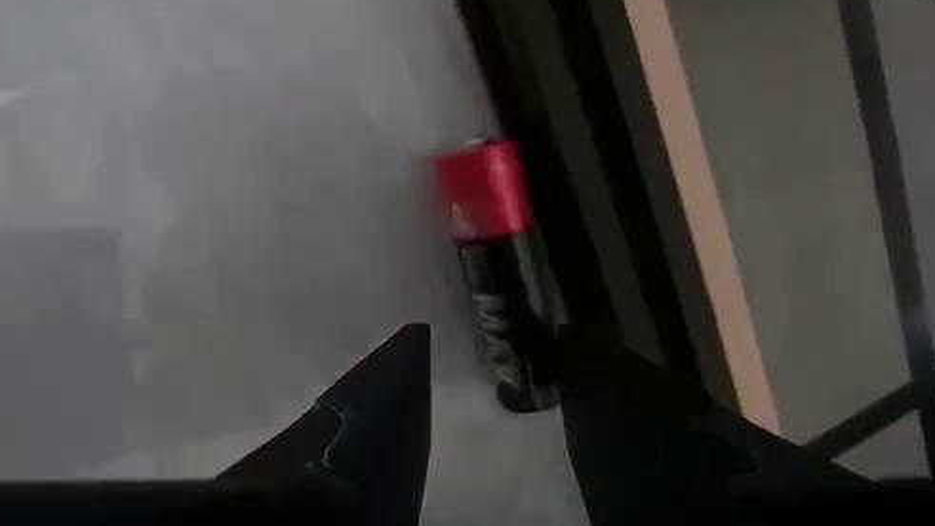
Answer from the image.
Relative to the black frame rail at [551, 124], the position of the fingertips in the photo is lower.
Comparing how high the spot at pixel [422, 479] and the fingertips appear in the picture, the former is lower.
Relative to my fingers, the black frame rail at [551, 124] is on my right.
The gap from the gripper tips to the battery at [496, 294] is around 10 mm.
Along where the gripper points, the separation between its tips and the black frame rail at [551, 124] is 15 mm.
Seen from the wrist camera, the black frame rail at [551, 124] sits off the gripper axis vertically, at 37 mm up.
